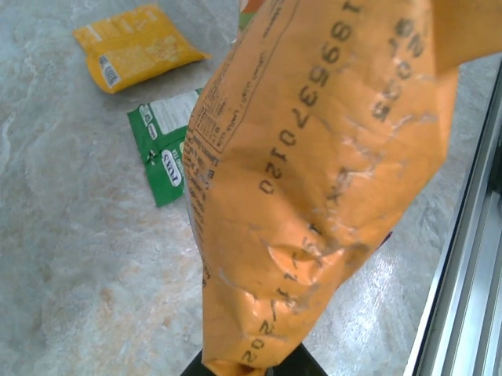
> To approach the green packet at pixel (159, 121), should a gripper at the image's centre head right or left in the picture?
left
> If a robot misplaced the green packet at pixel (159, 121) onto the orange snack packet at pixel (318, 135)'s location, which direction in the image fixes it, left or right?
left
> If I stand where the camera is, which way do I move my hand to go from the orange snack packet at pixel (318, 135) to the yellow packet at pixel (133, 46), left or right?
left
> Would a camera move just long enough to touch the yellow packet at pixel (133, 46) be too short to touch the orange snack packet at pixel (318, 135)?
no
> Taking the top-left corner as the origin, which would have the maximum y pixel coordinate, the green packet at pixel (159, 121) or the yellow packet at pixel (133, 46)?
the green packet
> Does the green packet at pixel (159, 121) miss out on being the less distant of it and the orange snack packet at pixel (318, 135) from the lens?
yes
